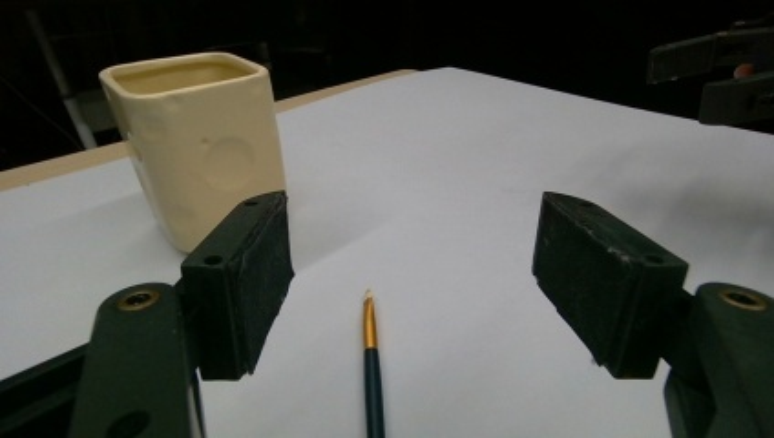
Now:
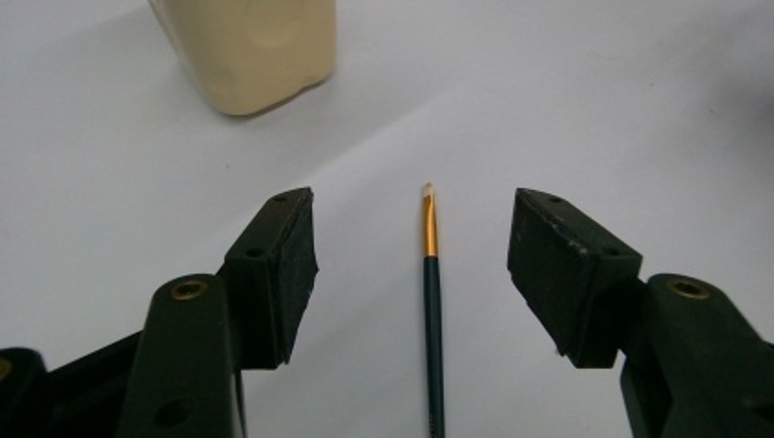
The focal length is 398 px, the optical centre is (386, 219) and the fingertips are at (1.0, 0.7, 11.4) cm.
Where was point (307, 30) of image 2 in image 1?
[258, 179]
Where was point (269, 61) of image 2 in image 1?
[226, 203]
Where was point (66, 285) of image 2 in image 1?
out of view
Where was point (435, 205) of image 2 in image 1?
[374, 306]
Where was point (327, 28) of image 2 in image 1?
[275, 179]
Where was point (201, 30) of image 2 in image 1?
[170, 173]
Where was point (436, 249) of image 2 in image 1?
[375, 341]
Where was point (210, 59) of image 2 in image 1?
[176, 199]
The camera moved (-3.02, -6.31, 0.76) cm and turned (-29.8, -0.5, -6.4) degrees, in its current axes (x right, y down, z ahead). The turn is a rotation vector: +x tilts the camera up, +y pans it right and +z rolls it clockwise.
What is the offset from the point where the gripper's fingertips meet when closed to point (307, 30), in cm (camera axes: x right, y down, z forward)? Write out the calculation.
In image 1: (258, 179)
Lens distortion: small
Without the rotation = (258, 179) rotated by (29.8, 0.5, 6.4) degrees = (252, -84)
Shift in y = -84 - 30 = -114 px
Pixels from centre = -84 - 219 = -303 px
Depth = (focal length · move down - pixels from centre · move ahead) / shift = (398 · (-6.31) - (-303) · 0.76) / (-114) = (-2511.38 - (-230.28)) / (-114) = -2281.1 / (-114) = 20.0 cm
Right of the camera = (x - centre x) · depth / focal length = (307 - 386) · 20.0 / 398 = -4.0 cm
Down from the camera = (y - centre y) · depth / focal length = (30 - 219) · 20.0 / 398 = -9.5 cm
Offset = (right, down, depth) - fingertips = (-4.0, -9.5, 20.0) - (1.0, 0.7, 11.4) = (-5.0, -10.2, 8.6) cm
If I closed now, would that point be between the fingertips? no
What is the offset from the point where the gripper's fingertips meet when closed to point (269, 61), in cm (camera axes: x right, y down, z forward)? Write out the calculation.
In image 1: (226, 203)
Lens distortion: small
Without the rotation = (226, 203) rotated by (29.8, 0.5, 6.4) degrees = (216, -53)
Shift in y = -53 - 61 = -114 px
Pixels from centre = -53 - 219 = -272 px
Depth = (focal length · move down - pixels from centre · move ahead) / shift = (398 · (-6.31) - (-272) · 0.76) / (-114) = (-2511.38 - (-206.72)) / (-114) = -2304.66 / (-114) = 20.2 cm
Right of the camera = (x - centre x) · depth / focal length = (269 - 386) · 20.2 / 398 = -5.9 cm
Down from the camera = (y - centre y) · depth / focal length = (61 - 219) · 20.2 / 398 = -8.0 cm
Offset = (right, down, depth) - fingertips = (-5.9, -8.0, 20.2) - (1.0, 0.7, 11.4) = (-6.9, -8.7, 8.8) cm
If I closed now, would that point be between the fingertips? no
